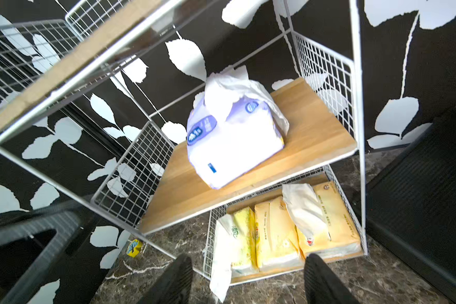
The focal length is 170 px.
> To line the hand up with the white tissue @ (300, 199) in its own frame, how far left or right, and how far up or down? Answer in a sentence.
Aligning the claw with the white tissue @ (300, 199) in the end effector's frame takes 11 cm right and 14 cm down.
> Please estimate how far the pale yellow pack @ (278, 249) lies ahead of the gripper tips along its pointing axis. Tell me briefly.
Close to 16 cm.
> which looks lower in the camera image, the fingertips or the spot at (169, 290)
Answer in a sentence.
In the camera image, the spot at (169, 290) appears lower than the fingertips.
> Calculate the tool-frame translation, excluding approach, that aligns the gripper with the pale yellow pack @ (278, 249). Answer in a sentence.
The in-plane displacement from the gripper axis to the pale yellow pack @ (278, 249) amounts to 6 cm right and 20 cm down.
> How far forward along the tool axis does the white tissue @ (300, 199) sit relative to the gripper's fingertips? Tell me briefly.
Around 22 cm forward.
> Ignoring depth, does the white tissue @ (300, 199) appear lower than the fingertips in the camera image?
No.
